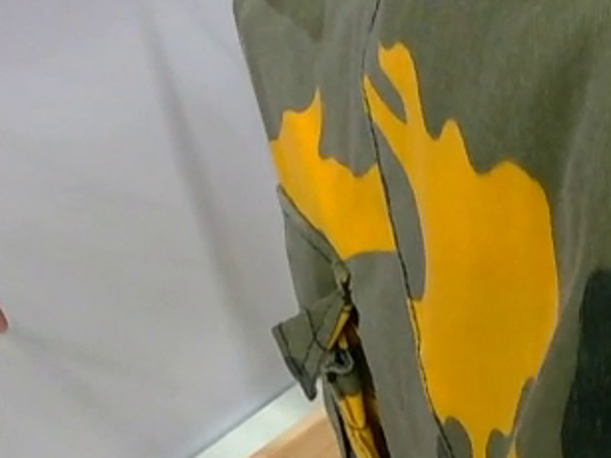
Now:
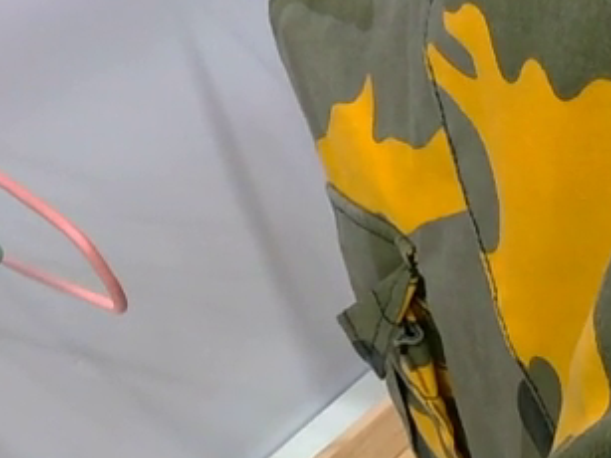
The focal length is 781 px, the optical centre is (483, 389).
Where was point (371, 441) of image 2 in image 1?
[304, 449]
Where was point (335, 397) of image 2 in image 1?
[270, 399]
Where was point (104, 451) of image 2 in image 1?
[25, 437]
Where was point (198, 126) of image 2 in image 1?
[149, 108]
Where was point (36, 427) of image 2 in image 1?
out of view
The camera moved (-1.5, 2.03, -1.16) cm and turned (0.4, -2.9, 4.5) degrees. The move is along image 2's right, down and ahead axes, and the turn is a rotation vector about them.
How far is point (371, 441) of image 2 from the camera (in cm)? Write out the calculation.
Same point in image 1: (304, 449)
Lens distortion: small
With the camera's turn undone = (304, 449) rotated by (-0.4, 2.9, -4.5) degrees = (350, 466)
Parallax in y = 466 - 441 = 25 px
Pixels from centre = 466 - 389 = 77 px
Depth = (focal length * move down - pixels from centre * move ahead) / parallax = (781 * 2.03 - 77 * (-1.16)) / 25 = (1585.43 - (-89.32)) / 25 = 1674.75 / 25 = 67.0 cm
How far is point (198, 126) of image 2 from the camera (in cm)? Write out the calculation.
Same point in image 1: (149, 108)
Lens distortion: small
With the camera's turn undone = (149, 108) rotated by (-0.4, 2.9, -4.5) degrees = (175, 145)
Parallax in x = 175 - 198 = -23 px
Pixels from centre = 175 - 483 = -308 px
Depth = (focal length * move right - pixels from centre * move ahead) / parallax = (781 * (-1.5) - (-308) * (-1.16)) / (-23) = (-1171.5 - 357.28) / (-23) = -1528.78 / (-23) = 66.5 cm
